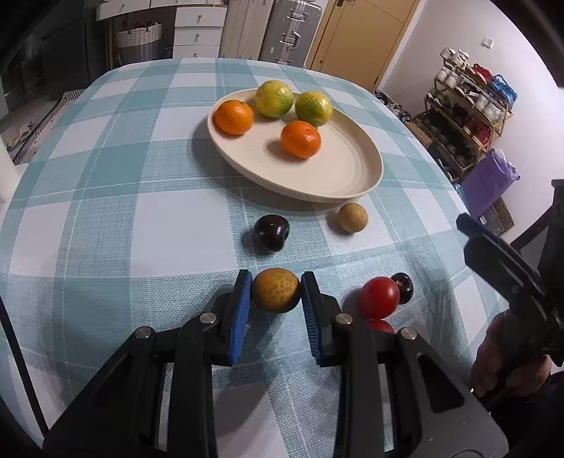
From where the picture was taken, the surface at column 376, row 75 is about 6.7 ft away.
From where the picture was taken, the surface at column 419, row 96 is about 5.6 ft away.
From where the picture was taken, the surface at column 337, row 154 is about 0.8 ft away.
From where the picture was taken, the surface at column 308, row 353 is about 0.4 ft away.
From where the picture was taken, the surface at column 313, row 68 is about 6.4 ft away.
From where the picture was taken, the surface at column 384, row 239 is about 0.7 ft away.
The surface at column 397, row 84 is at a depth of 6.4 ft.
